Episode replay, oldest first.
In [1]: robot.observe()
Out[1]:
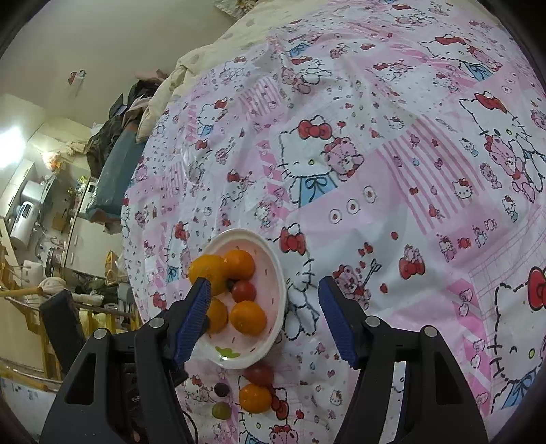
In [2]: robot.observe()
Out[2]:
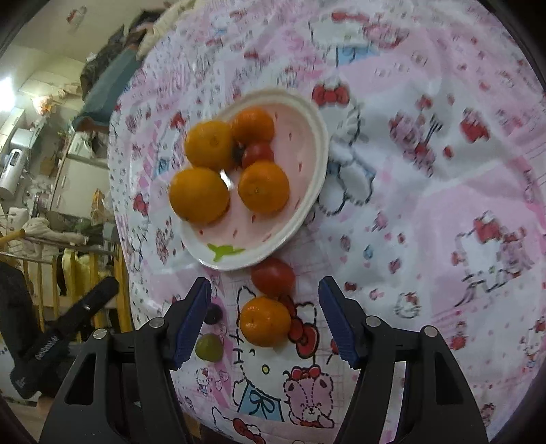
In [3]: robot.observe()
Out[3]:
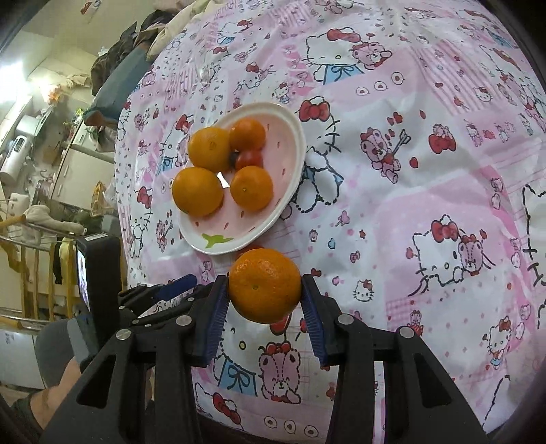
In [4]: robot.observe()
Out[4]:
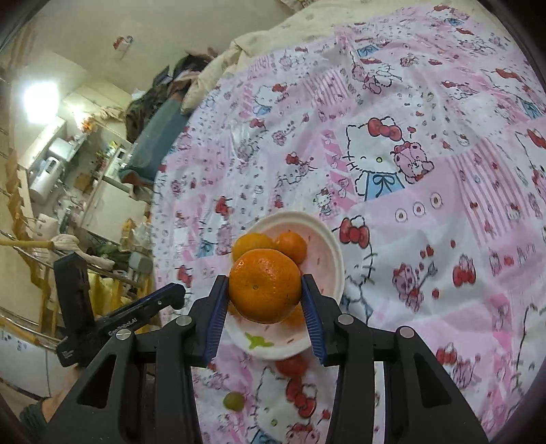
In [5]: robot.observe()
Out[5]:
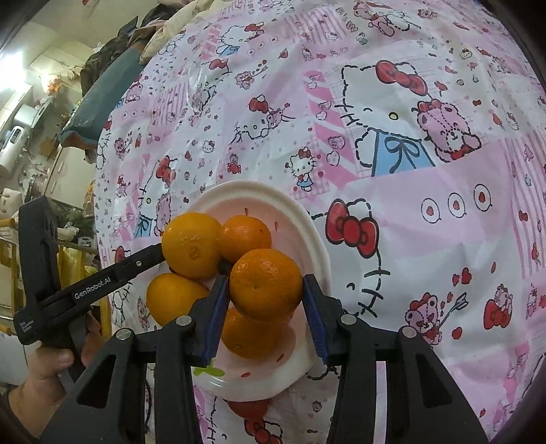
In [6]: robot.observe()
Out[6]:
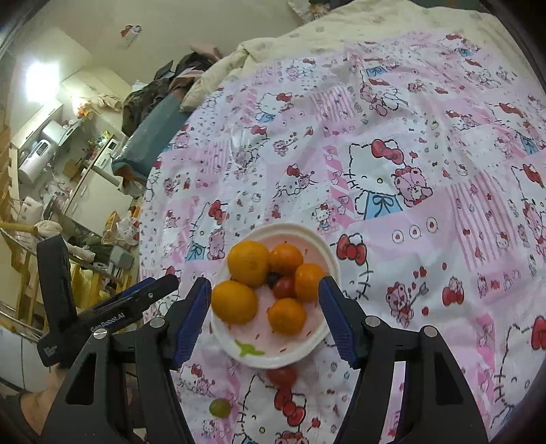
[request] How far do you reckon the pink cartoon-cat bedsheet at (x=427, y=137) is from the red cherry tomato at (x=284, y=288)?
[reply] The direct distance between the pink cartoon-cat bedsheet at (x=427, y=137) and the red cherry tomato at (x=284, y=288) works out to 29.6 cm.
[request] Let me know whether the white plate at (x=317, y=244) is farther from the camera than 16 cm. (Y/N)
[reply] Y
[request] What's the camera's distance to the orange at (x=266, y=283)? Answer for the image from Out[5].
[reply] Measured from the camera, the orange at (x=266, y=283) is 10.1 cm away.
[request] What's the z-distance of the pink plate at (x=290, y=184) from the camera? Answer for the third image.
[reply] From the lens, the pink plate at (x=290, y=184) is about 18.6 cm away.
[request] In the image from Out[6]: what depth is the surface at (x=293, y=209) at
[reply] Relative to the camera, the surface at (x=293, y=209) sits at a depth of 31.5 cm.
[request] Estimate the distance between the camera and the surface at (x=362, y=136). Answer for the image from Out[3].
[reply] Looking through the camera, the surface at (x=362, y=136) is about 16.4 cm away.
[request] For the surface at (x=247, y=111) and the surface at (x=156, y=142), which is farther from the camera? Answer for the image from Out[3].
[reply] Checking the surface at (x=247, y=111) against the surface at (x=156, y=142), the farther from the camera turns out to be the surface at (x=156, y=142).
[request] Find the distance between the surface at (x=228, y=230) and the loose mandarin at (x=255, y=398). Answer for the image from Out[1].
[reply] The real-world distance between the surface at (x=228, y=230) and the loose mandarin at (x=255, y=398) is approximately 23.7 cm.
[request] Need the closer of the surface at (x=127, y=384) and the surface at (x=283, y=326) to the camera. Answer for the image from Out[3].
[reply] The surface at (x=127, y=384) and the surface at (x=283, y=326) differ in depth, and the closer of them is the surface at (x=127, y=384).
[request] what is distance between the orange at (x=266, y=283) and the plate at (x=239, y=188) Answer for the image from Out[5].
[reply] The real-world distance between the orange at (x=266, y=283) and the plate at (x=239, y=188) is approximately 11.0 cm.
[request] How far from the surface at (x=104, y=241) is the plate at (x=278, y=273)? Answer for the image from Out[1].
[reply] The segment joining the plate at (x=278, y=273) and the surface at (x=104, y=241) has a length of 273.6 cm.
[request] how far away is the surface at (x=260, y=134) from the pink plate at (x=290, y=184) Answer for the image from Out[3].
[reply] The actual distance between the pink plate at (x=290, y=184) and the surface at (x=260, y=134) is close to 8.7 cm.
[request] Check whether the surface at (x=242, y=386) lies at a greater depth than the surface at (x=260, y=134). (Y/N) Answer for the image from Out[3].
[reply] N
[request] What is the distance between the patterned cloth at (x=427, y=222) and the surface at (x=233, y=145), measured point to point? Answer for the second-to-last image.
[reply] From the patterned cloth at (x=427, y=222) to the surface at (x=233, y=145) it is 19.7 cm.
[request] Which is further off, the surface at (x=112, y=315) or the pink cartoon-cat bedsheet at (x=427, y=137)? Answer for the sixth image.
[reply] Comparing how far the surface at (x=112, y=315) and the pink cartoon-cat bedsheet at (x=427, y=137) are from the camera, the farther is the pink cartoon-cat bedsheet at (x=427, y=137).
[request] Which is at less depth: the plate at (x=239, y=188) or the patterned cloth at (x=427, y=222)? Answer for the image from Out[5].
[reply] Out of the plate at (x=239, y=188) and the patterned cloth at (x=427, y=222), closest to the camera is the patterned cloth.
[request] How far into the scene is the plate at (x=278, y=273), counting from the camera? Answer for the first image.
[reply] The camera sees the plate at (x=278, y=273) at a depth of 23.3 cm.
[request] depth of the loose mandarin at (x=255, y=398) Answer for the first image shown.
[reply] The z-distance from the camera to the loose mandarin at (x=255, y=398) is 19.3 cm.
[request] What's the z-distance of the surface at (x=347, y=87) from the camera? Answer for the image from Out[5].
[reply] The range from the camera to the surface at (x=347, y=87) is 16.3 cm.
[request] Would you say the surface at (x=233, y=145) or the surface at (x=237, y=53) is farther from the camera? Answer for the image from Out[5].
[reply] Comparing the surface at (x=233, y=145) with the surface at (x=237, y=53), the object at greater depth is the surface at (x=237, y=53).
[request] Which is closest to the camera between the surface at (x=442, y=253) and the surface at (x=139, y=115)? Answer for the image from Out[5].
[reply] When the surface at (x=442, y=253) and the surface at (x=139, y=115) are compared by distance to the camera, the closer is the surface at (x=442, y=253).
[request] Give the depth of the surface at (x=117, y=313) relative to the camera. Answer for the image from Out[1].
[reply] Measured from the camera, the surface at (x=117, y=313) is 119.7 cm away.
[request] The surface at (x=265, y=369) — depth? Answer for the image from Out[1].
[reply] The surface at (x=265, y=369) appears at a camera distance of 21.5 cm.
